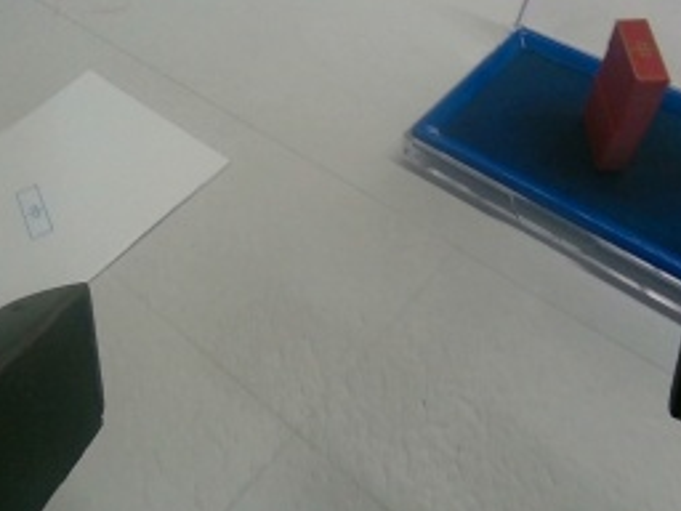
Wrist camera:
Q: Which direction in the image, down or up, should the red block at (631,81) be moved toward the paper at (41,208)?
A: down
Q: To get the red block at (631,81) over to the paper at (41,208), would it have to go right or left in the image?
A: left
